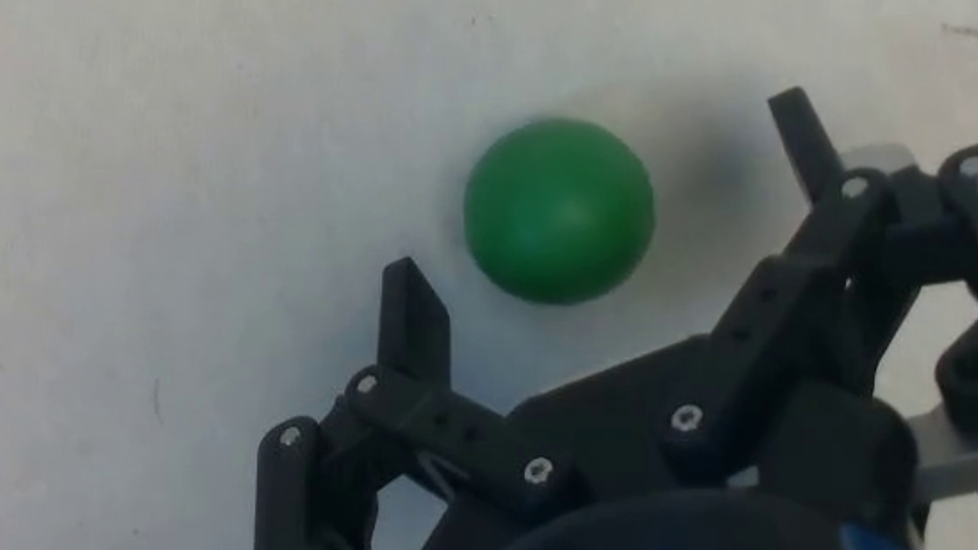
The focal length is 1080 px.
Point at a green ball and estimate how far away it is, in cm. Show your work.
Position in the image: (559, 209)
Opposite edges: (464, 211), (654, 211)
Apparent size = 654 - 464 = 190 px
Actual size ≈ 4.3 cm
Distance from the camera = focal length × actual size / apparent size = 1080 × 4.3 / 190 = 24.4 cm
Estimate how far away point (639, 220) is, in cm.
24.3
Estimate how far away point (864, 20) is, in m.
0.255
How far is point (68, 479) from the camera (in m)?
0.327
